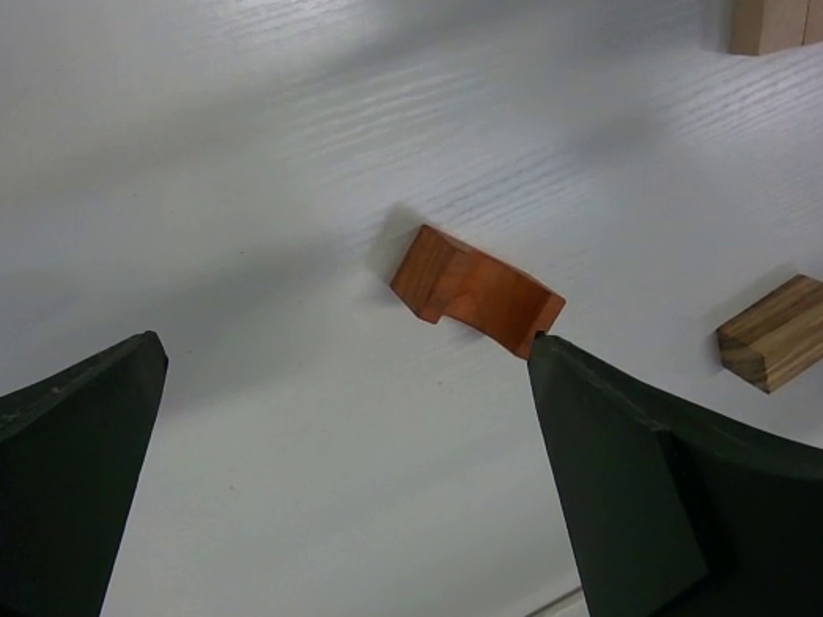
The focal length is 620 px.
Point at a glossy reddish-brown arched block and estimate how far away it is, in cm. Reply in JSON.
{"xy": [476, 290], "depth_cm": 25.0}
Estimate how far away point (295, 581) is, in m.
0.290
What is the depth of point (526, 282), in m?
0.249
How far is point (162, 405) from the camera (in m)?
0.234
